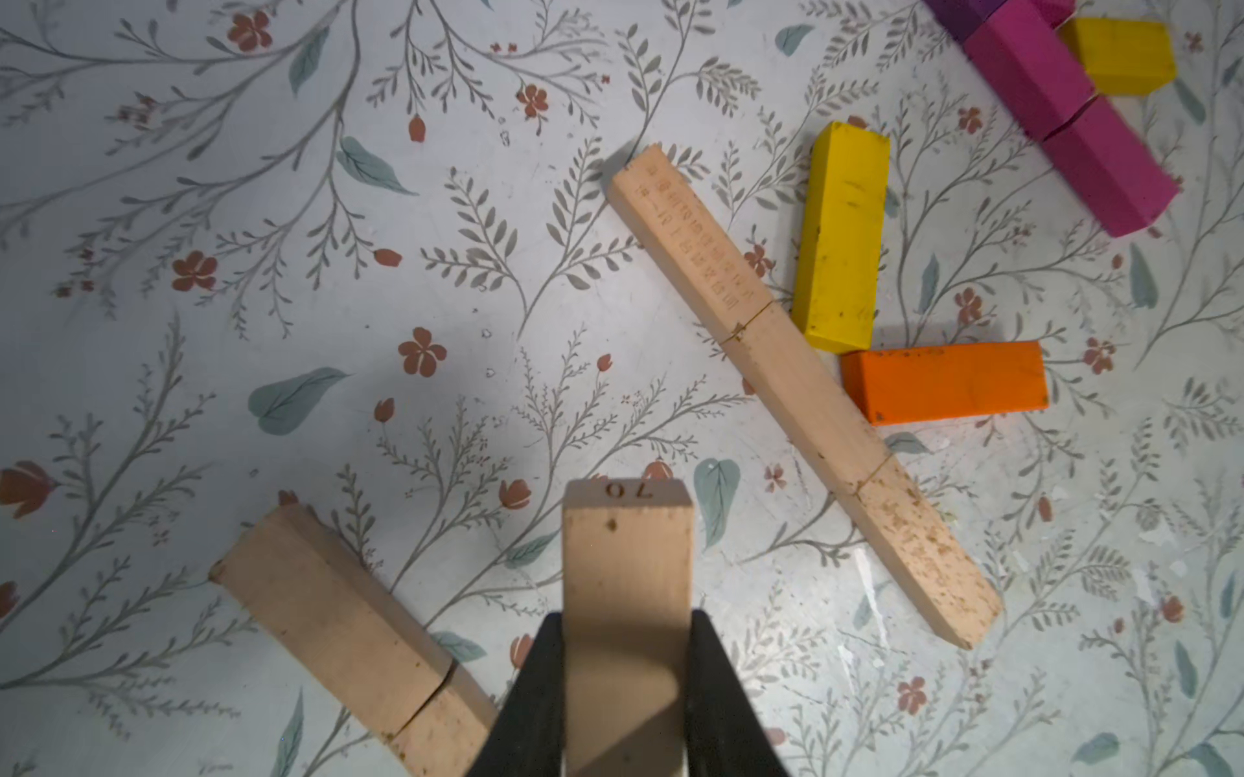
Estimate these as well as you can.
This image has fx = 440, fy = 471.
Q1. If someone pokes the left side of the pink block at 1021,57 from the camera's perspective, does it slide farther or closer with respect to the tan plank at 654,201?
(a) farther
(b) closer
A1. (a)

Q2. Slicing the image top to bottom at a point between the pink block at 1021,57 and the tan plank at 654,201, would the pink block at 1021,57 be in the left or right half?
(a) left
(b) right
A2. (b)

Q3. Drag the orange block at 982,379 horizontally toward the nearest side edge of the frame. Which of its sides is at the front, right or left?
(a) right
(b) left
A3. (a)

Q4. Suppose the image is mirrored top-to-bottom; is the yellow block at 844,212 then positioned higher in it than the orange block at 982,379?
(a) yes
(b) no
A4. (b)

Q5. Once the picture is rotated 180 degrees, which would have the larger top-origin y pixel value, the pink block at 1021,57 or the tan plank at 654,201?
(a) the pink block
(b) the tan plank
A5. (a)

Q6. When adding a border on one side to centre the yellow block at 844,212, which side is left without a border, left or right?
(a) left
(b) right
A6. (a)

